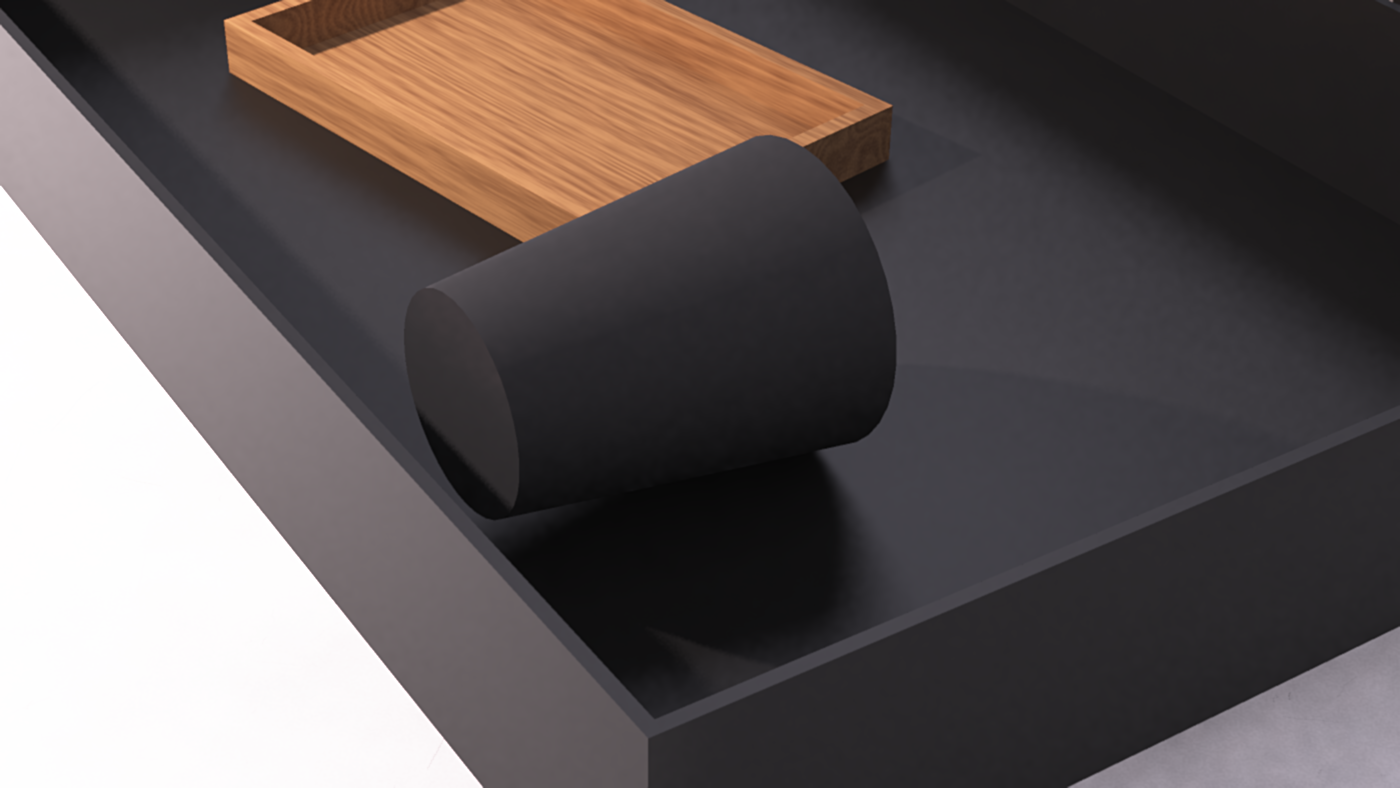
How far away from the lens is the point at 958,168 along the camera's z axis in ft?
2.683

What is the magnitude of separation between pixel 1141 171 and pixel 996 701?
13.32 inches

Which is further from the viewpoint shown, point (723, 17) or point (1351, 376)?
point (723, 17)

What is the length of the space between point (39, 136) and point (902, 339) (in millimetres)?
282

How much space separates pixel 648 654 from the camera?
0.597 metres

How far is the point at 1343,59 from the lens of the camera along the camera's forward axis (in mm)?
789

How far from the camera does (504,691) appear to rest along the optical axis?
20.77 inches

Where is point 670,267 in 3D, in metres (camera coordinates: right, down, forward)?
(-0.008, -0.033, 0.602)

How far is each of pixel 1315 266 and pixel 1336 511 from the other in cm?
21.4

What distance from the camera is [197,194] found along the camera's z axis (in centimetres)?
79.3

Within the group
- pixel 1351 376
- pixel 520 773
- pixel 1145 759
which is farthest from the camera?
pixel 1351 376

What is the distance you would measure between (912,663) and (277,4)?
469mm

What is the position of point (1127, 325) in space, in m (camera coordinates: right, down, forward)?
(0.136, -0.022, 0.733)

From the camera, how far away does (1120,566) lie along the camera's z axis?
529 millimetres

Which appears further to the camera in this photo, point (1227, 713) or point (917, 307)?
point (917, 307)

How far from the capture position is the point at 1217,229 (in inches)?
30.91

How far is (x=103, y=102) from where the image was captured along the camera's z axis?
33.41 inches

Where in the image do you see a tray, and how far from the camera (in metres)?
(544, 96), 0.852 metres
